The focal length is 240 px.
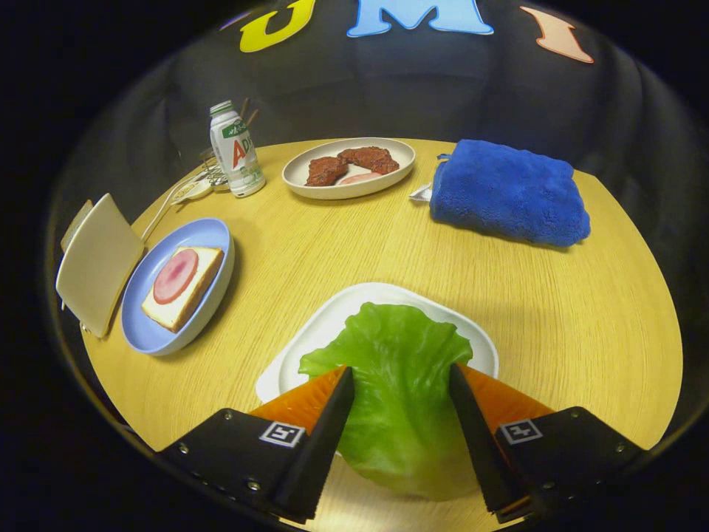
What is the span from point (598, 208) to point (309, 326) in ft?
1.497

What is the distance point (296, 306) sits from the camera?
0.666ft

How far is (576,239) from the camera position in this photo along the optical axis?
0.171m

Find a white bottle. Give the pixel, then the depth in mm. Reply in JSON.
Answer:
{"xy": [236, 149], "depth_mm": 305}

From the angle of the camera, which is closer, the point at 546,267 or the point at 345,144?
the point at 546,267

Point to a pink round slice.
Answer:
(176, 275)

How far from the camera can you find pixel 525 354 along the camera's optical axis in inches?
5.16

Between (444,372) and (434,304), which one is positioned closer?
(444,372)

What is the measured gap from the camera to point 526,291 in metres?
0.170

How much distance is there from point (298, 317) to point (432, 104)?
0.586 meters

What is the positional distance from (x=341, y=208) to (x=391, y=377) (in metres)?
0.237

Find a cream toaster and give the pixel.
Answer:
(97,264)

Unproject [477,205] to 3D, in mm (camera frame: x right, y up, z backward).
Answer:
(118, 71, -208)

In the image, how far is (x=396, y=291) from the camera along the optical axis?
18.3 cm

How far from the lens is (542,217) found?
0.591 ft

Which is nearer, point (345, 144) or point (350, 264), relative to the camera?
point (350, 264)

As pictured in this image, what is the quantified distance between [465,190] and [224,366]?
292 millimetres

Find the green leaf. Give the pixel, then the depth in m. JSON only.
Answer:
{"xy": [394, 369], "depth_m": 0.127}

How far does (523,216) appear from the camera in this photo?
0.190m

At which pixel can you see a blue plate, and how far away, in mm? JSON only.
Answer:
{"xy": [213, 236], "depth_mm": 280}

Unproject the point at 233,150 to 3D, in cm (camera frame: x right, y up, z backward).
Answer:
(-20.0, 20.4, -30.2)

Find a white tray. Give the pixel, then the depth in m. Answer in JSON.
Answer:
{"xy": [320, 325], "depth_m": 0.177}

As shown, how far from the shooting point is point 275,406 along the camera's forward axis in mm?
92
